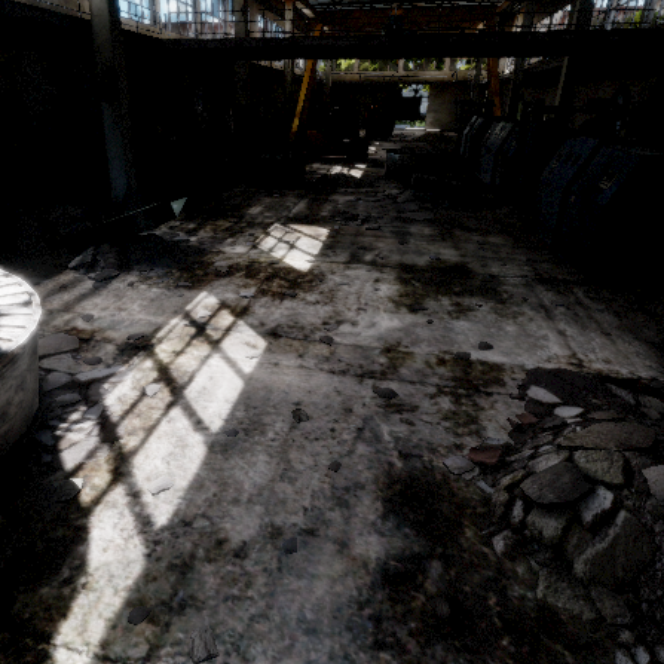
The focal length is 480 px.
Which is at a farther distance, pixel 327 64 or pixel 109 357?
pixel 327 64

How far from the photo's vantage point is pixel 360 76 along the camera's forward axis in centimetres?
4174

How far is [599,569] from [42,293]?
20.9ft

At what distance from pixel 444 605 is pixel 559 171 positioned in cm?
860

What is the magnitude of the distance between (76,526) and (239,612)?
1.16 m

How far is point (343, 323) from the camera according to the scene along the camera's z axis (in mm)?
5649

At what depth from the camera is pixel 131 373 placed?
437 centimetres

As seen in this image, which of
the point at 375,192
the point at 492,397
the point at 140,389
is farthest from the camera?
the point at 375,192

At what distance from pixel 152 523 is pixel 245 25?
2012cm

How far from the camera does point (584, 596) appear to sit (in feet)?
9.28

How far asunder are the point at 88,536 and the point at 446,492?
229cm

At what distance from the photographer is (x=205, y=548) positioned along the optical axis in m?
2.82

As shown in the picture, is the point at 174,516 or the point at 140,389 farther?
the point at 140,389

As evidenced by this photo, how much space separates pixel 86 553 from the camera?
8.88 feet

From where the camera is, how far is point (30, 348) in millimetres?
3271

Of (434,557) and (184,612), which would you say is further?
(434,557)

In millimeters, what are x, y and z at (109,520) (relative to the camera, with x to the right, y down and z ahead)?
(-1393, 1159, 2914)

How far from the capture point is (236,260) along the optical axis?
7.51 metres

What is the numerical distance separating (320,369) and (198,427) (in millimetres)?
1375

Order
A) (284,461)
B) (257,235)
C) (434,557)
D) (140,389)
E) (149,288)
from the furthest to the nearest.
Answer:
(257,235), (149,288), (140,389), (284,461), (434,557)

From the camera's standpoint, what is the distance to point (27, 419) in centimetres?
343

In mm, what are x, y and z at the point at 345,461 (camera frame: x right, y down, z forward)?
(70, 918, 3578)

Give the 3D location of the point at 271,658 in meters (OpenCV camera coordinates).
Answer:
(-0.30, 1.51, 2.35)
